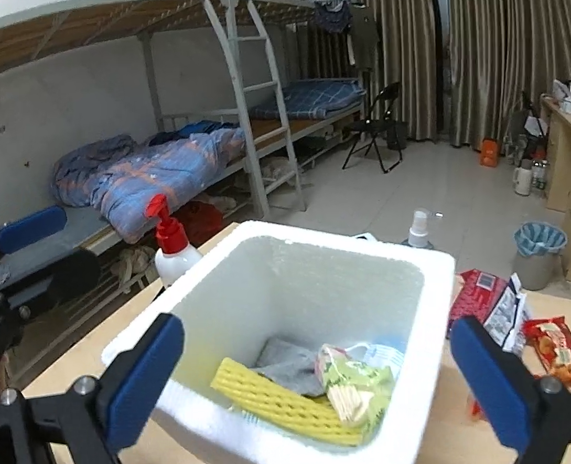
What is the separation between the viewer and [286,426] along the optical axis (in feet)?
0.601

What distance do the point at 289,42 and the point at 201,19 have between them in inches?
64.33

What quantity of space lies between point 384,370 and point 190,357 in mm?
137

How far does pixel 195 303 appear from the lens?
8.45 inches

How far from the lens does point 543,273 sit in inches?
45.33

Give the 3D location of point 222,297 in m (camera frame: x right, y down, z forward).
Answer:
(-0.049, 0.050, 0.240)

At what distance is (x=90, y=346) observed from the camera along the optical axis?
0.379m

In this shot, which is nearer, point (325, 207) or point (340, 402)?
point (340, 402)

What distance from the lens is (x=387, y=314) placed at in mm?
238

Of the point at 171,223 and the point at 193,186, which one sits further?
the point at 193,186

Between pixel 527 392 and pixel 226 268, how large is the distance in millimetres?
213

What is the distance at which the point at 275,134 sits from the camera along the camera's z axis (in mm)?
1869

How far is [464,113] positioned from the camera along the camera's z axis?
281.7 centimetres

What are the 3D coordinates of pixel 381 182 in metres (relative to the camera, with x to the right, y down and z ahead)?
(0.764, -0.394, 2.461)

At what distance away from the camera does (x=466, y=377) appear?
3.38 inches

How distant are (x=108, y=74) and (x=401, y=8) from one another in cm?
285.9
